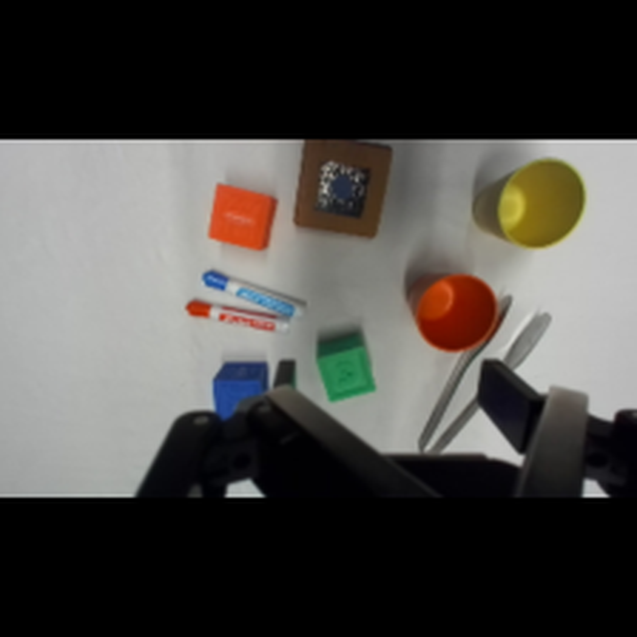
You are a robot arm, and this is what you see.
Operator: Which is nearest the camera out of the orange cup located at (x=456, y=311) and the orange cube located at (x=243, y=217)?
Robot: The orange cube
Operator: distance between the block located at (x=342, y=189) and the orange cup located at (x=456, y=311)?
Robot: 19.4 centimetres
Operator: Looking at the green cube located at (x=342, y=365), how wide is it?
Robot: 5.9 centimetres
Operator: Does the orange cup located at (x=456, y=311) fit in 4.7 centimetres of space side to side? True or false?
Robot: False
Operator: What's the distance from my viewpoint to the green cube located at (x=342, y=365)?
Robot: 39.8 centimetres
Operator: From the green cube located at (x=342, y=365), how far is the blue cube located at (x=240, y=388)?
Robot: 12.1 centimetres
